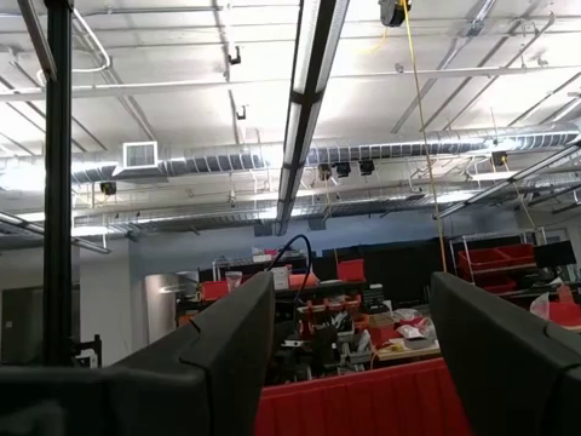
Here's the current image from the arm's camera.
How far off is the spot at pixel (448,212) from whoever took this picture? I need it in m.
It's roughly 4.976m from the lens.
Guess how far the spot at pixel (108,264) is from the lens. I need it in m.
Depth: 5.082m.
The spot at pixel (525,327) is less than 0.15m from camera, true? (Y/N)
Y
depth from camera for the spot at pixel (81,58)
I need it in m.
2.725m.
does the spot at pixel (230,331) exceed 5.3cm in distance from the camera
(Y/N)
Y
